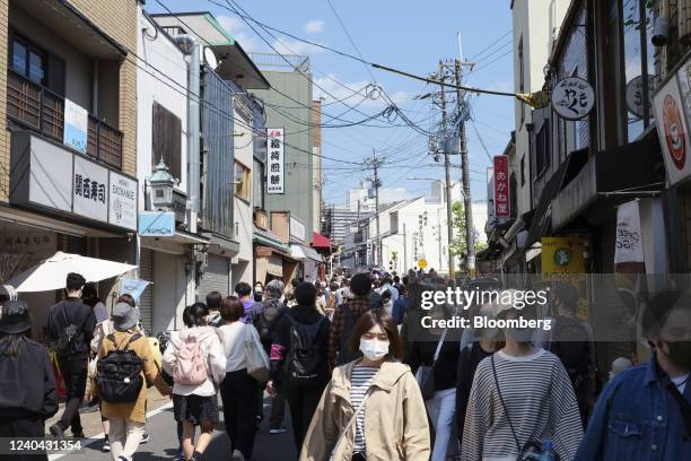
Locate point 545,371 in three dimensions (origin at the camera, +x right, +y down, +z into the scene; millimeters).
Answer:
(1179, 827, 4777)

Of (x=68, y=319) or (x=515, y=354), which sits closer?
(x=515, y=354)

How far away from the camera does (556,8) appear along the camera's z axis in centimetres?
2423

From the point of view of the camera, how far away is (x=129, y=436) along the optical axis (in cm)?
748

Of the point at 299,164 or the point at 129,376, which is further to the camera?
the point at 299,164

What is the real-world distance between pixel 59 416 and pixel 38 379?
619 cm

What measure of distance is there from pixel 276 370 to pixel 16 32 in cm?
863

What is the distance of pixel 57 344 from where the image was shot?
31.6ft

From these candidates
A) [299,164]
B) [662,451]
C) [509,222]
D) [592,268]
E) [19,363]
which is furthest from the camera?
[299,164]

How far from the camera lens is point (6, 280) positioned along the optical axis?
42.8 feet

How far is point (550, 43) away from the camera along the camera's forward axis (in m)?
24.3

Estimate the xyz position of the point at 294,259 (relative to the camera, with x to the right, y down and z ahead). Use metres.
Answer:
(-2.57, 1.44, 40.56)

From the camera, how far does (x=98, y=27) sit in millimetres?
15039

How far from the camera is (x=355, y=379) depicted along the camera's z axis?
4.70m

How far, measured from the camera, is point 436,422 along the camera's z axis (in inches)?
261

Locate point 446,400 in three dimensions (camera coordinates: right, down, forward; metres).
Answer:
(0.81, 1.37, 6.55)

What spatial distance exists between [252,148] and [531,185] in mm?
10790

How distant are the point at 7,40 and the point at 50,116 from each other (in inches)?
77.5

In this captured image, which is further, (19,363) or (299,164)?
(299,164)

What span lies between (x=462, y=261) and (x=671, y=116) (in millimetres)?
43571

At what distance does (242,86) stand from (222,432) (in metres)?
20.6

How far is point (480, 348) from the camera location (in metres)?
5.83

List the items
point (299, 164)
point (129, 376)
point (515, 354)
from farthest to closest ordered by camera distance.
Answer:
point (299, 164), point (129, 376), point (515, 354)
